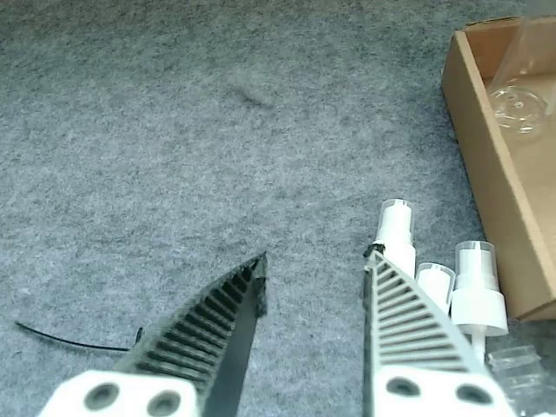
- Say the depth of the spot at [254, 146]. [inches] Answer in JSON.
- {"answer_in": 9.8}
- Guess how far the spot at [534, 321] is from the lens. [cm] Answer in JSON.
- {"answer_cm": 18.5}
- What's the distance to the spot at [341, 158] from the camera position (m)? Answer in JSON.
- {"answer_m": 0.237}
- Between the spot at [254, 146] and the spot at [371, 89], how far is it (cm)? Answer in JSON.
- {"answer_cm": 8.6}
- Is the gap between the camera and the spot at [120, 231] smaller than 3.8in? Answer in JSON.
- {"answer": false}
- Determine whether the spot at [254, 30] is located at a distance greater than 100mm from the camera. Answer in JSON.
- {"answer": true}
